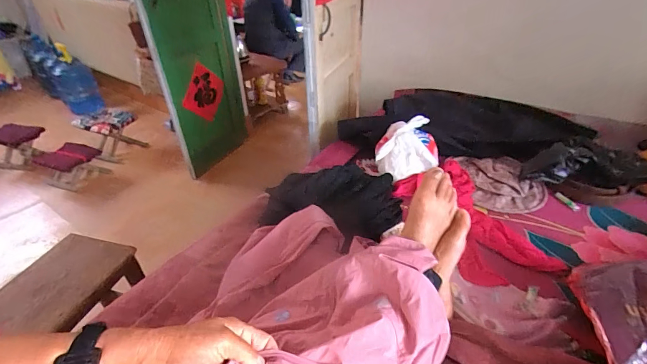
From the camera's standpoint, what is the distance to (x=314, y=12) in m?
1.003

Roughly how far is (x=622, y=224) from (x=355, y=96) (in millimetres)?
1145

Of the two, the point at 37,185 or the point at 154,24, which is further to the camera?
the point at 37,185

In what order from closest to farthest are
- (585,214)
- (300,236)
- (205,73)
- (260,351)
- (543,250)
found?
1. (260,351)
2. (300,236)
3. (543,250)
4. (585,214)
5. (205,73)

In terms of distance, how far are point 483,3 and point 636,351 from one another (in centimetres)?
102.1

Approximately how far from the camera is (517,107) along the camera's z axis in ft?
3.463

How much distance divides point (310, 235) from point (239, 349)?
346 millimetres

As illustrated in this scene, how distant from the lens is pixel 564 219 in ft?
2.793

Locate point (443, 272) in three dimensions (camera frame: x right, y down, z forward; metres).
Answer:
(0.212, 0.160, 0.577)

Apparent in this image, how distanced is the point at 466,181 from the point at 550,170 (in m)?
0.239

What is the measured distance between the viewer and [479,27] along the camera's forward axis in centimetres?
116.0

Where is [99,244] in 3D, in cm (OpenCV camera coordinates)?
(-68.7, 19.3, 105.7)

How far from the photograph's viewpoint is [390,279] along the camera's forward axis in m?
0.487

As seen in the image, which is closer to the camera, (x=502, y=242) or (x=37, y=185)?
(x=502, y=242)

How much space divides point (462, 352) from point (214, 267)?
50.3cm

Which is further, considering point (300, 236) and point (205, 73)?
point (205, 73)

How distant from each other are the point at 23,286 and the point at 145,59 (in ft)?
6.304

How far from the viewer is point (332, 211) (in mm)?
794

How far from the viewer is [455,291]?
2.048 feet

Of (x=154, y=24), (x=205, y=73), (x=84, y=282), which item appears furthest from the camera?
(x=205, y=73)

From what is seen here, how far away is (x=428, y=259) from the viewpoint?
512 millimetres

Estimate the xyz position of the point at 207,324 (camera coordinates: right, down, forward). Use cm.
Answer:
(-11.8, 14.7, 34.8)

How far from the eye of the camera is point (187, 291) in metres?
0.704
